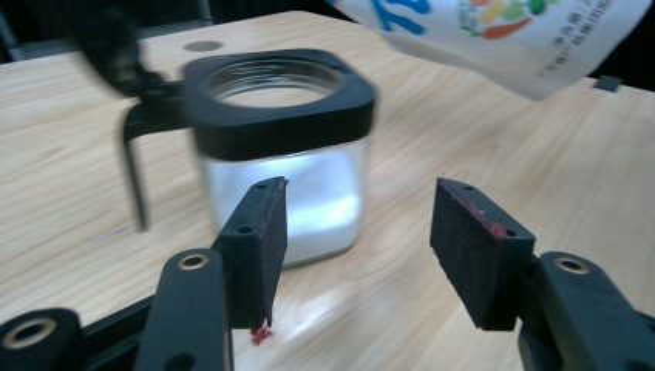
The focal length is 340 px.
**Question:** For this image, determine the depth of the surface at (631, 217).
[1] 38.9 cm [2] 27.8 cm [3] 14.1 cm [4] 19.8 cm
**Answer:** 4

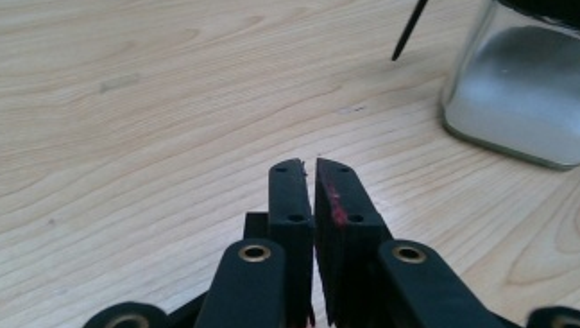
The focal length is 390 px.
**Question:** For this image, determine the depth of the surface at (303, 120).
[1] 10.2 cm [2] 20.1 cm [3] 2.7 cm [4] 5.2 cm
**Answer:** 2

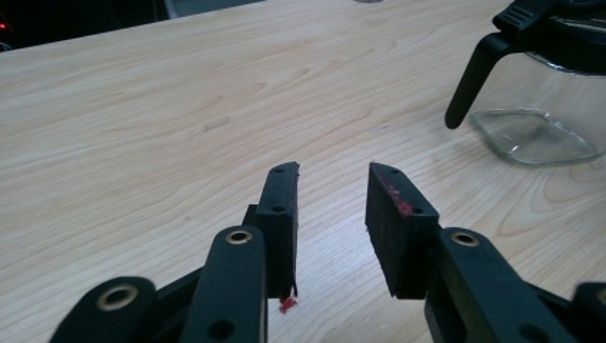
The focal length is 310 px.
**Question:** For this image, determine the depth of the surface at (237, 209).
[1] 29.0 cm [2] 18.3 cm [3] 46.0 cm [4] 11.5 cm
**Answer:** 2

